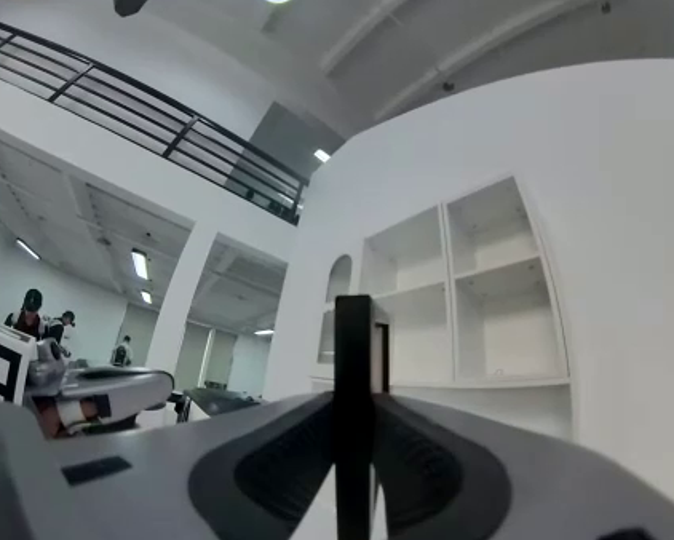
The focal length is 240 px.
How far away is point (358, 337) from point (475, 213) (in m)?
0.906

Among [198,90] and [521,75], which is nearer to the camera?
[521,75]

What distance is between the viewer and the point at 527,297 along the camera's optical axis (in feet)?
2.205

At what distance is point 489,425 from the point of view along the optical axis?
0.063 metres

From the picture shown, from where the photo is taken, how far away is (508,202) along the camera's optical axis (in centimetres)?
72.4

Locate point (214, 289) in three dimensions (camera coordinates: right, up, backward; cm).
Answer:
(-204.2, -32.8, -382.5)

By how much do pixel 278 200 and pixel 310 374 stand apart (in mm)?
2378

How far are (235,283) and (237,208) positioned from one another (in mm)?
1489

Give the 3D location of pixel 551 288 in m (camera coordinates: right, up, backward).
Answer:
(0.510, -0.043, -0.447)

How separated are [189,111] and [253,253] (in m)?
1.943

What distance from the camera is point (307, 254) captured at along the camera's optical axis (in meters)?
2.221

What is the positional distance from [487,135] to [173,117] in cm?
304.7

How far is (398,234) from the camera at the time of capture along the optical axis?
1.039 metres

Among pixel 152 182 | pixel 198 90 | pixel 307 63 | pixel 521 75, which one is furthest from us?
pixel 307 63

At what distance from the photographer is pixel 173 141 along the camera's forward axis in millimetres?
2186

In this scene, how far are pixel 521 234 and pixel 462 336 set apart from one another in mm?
490

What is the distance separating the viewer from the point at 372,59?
324.7cm

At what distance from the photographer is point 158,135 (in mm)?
2101

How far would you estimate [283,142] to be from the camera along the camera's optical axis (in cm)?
364.0

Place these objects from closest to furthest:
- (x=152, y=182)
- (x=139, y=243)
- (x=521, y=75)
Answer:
(x=521, y=75), (x=152, y=182), (x=139, y=243)

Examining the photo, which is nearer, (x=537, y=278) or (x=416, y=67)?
(x=537, y=278)

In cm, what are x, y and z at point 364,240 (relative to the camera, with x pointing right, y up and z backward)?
(13.0, 13.9, -111.5)

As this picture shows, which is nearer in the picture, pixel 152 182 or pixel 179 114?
pixel 152 182
